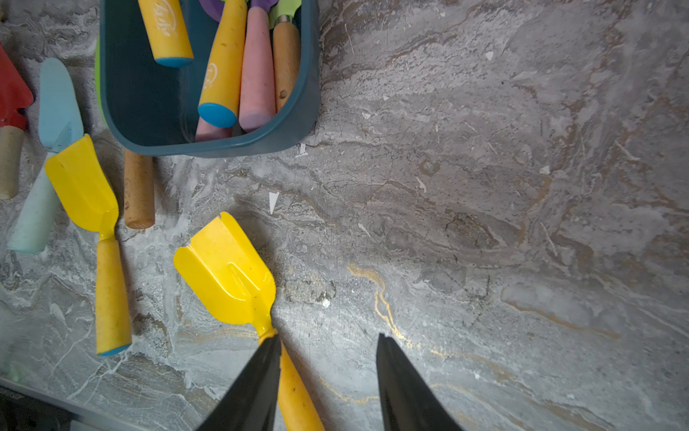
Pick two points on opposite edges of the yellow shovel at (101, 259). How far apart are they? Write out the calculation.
True size ≈ 20.0 cm
Opposite edges: (69, 145), (126, 347)
Apparent size = sqrt((126 - 69)^2 + (347 - 145)^2) = 210 px
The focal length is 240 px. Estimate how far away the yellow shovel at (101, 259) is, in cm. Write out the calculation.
Distance = focal length * true size / apparent size = 240 * 20.0 / 210 = 22.9 cm
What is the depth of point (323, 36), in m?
0.207
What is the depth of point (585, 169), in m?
0.161
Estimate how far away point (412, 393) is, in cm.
6.4
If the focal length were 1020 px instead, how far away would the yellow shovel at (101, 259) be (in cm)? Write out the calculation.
Distance = focal length * true size / apparent size = 1020 * 20.0 / 210 = 97.1 cm
